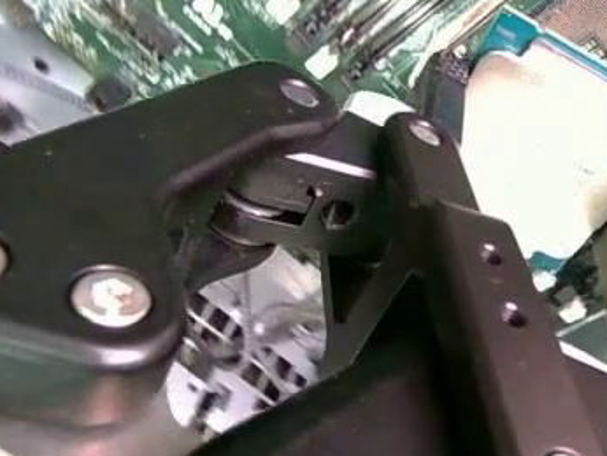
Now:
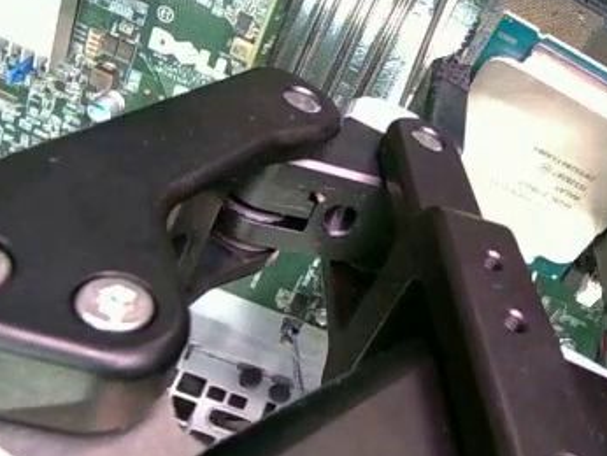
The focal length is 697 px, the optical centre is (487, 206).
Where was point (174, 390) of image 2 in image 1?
hidden
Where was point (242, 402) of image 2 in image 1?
hidden
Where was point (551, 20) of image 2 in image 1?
out of view
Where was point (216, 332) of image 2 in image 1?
hidden
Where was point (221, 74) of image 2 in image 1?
out of view
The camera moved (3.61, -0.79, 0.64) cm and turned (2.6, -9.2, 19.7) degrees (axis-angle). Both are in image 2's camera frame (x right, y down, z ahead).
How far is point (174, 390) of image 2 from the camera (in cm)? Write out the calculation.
Same point in image 1: hidden, so can't triangulate
Depth by eye ~ 30.7 cm
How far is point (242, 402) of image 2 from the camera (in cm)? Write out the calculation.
Same point in image 1: hidden, so can't triangulate
Depth by eye ~ 31.9 cm
